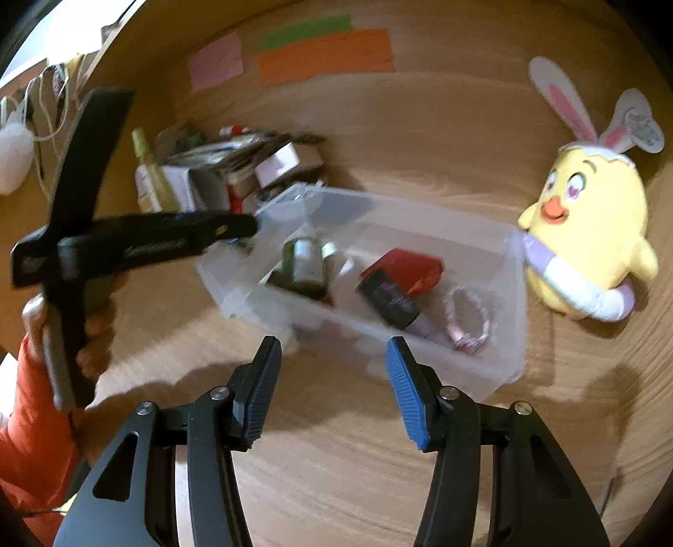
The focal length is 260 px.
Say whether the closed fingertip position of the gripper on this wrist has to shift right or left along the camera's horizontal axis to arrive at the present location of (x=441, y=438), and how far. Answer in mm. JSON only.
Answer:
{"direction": "right", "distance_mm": 31}

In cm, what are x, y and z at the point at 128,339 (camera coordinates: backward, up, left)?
(-25.4, -7.7, 26.0)

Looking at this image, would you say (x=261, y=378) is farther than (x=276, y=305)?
No

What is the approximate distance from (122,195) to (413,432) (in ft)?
1.917

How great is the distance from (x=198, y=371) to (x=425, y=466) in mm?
211

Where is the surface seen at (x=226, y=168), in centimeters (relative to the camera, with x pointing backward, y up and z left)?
(-32.0, 15.5, 14.7)

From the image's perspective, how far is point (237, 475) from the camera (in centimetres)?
14.3

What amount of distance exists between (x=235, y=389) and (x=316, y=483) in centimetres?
12.1

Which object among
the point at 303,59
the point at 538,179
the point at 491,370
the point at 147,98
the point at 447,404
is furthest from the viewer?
the point at 147,98

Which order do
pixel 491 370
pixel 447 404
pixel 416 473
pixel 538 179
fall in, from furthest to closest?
1. pixel 538 179
2. pixel 416 473
3. pixel 491 370
4. pixel 447 404

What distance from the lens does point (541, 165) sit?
22.1 centimetres

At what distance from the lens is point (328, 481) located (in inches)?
5.46

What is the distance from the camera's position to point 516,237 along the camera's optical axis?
0.194 metres

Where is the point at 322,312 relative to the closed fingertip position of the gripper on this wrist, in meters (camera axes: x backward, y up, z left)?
(-0.028, 0.016, 0.006)

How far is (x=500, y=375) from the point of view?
0.357 feet

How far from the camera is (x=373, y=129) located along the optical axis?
30.8 cm

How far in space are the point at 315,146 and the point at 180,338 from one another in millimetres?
324

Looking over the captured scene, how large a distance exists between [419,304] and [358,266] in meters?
0.071

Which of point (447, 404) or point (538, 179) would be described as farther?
point (538, 179)

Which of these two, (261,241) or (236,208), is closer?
(261,241)

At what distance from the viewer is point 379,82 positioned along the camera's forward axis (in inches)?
10.14

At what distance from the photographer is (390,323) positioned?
179 mm

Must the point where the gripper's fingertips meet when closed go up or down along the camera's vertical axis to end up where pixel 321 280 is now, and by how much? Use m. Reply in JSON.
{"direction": "up", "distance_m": 0.036}

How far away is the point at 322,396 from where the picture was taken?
7.49 inches

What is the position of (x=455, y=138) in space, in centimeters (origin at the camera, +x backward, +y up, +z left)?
(-26.4, 17.7, -15.6)

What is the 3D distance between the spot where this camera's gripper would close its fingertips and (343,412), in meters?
0.081

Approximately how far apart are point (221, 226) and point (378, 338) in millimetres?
123
